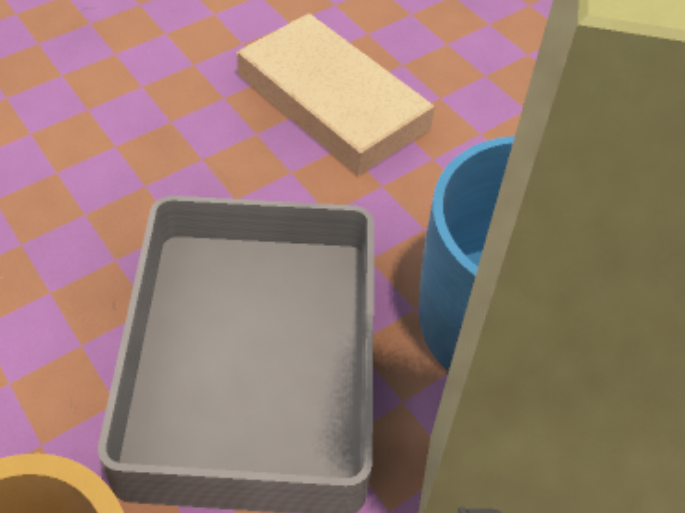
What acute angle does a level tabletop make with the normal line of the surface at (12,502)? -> About 1°
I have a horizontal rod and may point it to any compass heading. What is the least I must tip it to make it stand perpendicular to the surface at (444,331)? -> About 3°
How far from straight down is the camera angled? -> About 37°
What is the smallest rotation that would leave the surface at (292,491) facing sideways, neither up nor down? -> About 1°
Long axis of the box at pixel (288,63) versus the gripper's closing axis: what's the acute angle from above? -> About 52°
